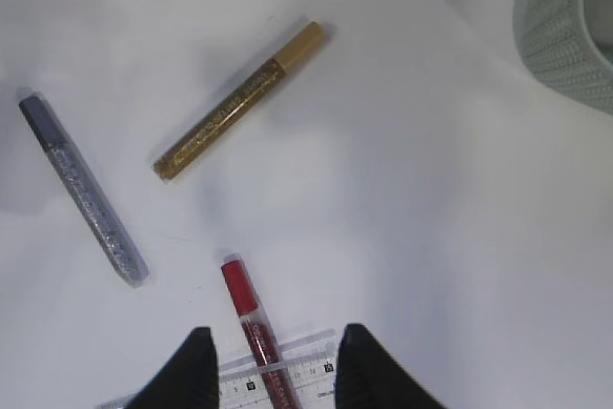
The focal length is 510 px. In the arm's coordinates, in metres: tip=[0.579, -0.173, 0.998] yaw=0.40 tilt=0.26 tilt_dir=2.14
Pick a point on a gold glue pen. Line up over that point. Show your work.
Gold glue pen: pixel (240, 100)
Spot straight below the gripper: (282, 217)
Error right in the picture: about -0.025 m
Error up in the picture: about 0.070 m
Picture right, in the arm's axes = (cos(yaw), sin(yaw)) = (cos(0.40), sin(0.40)) = (0.921, 0.389)
Picture up, in the arm's axes = (-sin(yaw), cos(yaw)) = (-0.389, 0.921)
Move = error right * picture right + error up * picture up = -0.025 * (0.921, 0.389) + 0.070 * (-0.389, 0.921) = (-0.050, 0.055) m
Goal = tip + move = (0.579, -0.173) + (-0.050, 0.055) = (0.529, -0.118) m
Length of the move = sqrt((-0.050)^2 + 0.055^2) = 0.074 m
Lined up to begin with (within 0.02 m)? 0.074 >= 0.02, so no
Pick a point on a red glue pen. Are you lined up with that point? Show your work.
Red glue pen: pixel (264, 356)
Spot straight below the gripper: (282, 217)
Error right in the picture: about -0.010 m
Error up in the picture: about -0.086 m
Picture right, in the arm's axes = (cos(yaw), sin(yaw)) = (cos(0.40), sin(0.40)) = (0.921, 0.389)
Picture up, in the arm's axes = (-sin(yaw), cos(yaw)) = (-0.389, 0.921)
Move = error right * picture right + error up * picture up = -0.010 * (0.921, 0.389) + (-0.086) * (-0.389, 0.921) = (0.024, -0.083) m
Goal = tip + move = (0.579, -0.173) + (0.024, -0.083) = (0.603, -0.256) m
Length of the move = sqrt(0.024^2 + (-0.083)^2) = 0.086 m
Lined up (within 0.02 m)? 0.086 >= 0.02, so no
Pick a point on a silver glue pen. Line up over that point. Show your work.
Silver glue pen: pixel (82, 189)
Spot straight below the gripper: (282, 217)
Error right in the picture: about -0.121 m
Error up in the picture: about 0.016 m
Picture right, in the arm's axes = (cos(yaw), sin(yaw)) = (cos(0.40), sin(0.40)) = (0.921, 0.389)
Picture up, in the arm's axes = (-sin(yaw), cos(yaw)) = (-0.389, 0.921)
Move = error right * picture right + error up * picture up = -0.121 * (0.921, 0.389) + 0.016 * (-0.389, 0.921) = (-0.118, -0.032) m
Goal = tip + move = (0.579, -0.173) + (-0.118, -0.032) = (0.461, -0.205) m
Length of the move = sqrt((-0.118)^2 + (-0.032)^2) = 0.122 m
Lined up to begin with (within 0.02 m)? 0.122 >= 0.02, so no
